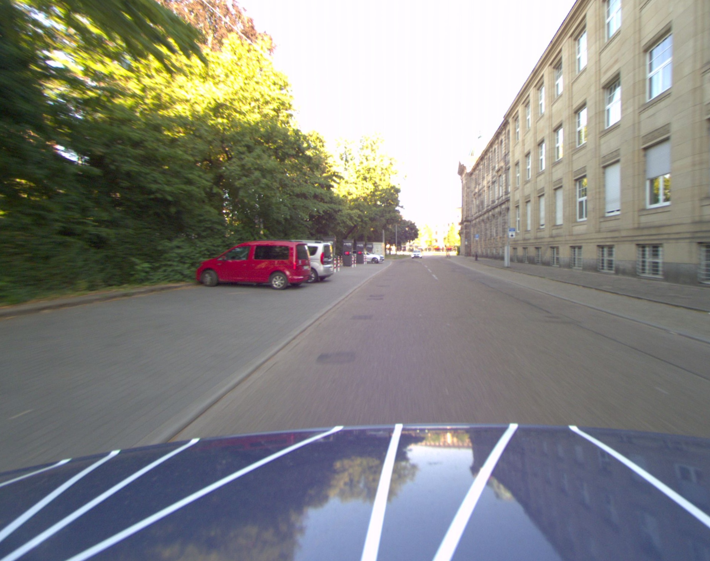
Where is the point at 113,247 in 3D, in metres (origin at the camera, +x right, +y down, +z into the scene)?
(-7.26, -1.10, 11.47)

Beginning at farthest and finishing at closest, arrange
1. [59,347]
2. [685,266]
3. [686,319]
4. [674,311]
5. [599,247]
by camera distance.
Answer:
[599,247]
[685,266]
[674,311]
[686,319]
[59,347]

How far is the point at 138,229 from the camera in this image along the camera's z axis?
12379 millimetres

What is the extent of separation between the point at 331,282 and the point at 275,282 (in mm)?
4150

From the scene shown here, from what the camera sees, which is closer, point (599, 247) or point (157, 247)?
point (157, 247)

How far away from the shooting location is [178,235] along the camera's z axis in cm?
1517

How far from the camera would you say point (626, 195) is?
13.8 m

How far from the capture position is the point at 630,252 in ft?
44.7

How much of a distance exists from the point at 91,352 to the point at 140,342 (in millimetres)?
673

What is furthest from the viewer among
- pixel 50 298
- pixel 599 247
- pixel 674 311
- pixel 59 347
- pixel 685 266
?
pixel 599 247

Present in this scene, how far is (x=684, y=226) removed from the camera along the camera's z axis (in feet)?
34.8

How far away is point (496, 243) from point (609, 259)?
25608 millimetres

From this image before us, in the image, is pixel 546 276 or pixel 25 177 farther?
pixel 546 276

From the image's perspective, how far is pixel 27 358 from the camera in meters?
5.74

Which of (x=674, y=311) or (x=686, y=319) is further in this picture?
(x=674, y=311)

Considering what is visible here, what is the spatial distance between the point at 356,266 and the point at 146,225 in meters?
19.1

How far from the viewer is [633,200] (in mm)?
13368

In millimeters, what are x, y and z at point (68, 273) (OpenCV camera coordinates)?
(-7456, -243, 10133)

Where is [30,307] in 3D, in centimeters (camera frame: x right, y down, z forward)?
(-744, 55, 912)

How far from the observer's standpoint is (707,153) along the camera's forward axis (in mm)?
9629

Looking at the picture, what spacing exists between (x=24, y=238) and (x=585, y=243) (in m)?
22.6

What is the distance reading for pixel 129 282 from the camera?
39.7 ft

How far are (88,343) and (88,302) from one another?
176 inches
